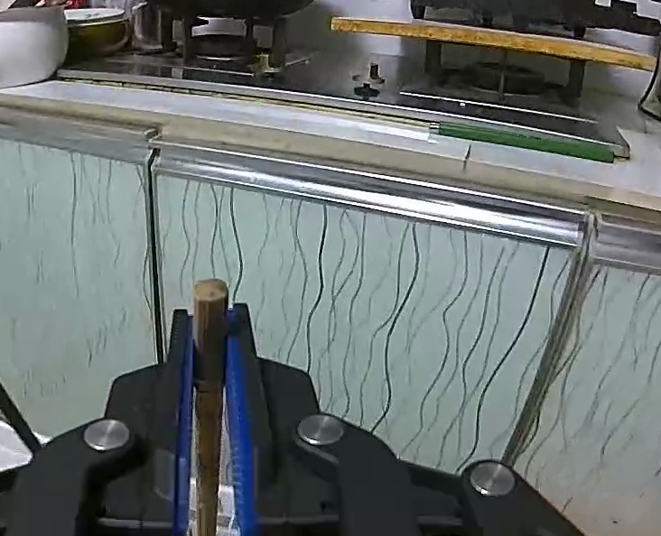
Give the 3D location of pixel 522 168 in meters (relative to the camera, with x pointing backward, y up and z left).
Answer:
(-0.457, 0.080, -0.169)

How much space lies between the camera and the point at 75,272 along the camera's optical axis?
68.8cm

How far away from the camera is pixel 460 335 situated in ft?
1.76

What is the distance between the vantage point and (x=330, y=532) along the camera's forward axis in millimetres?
75

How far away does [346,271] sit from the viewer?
549 mm

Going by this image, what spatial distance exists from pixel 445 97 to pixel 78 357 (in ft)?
2.07

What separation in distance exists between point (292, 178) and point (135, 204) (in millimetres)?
199

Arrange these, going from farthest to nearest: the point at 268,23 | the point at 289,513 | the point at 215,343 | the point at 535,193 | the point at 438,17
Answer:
the point at 268,23, the point at 438,17, the point at 535,193, the point at 215,343, the point at 289,513

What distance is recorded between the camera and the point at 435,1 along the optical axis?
647mm

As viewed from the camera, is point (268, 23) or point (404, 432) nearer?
point (404, 432)

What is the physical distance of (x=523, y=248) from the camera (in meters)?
0.48

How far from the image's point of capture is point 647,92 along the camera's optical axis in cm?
80.1

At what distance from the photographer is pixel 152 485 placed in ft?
0.24

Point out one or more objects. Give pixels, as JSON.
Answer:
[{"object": "brown wooden chopstick", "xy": [206, 430]}]

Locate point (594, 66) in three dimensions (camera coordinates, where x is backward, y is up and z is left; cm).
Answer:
(-85.4, 32.6, -48.3)

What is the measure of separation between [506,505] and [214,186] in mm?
519

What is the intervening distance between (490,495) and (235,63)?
752 millimetres
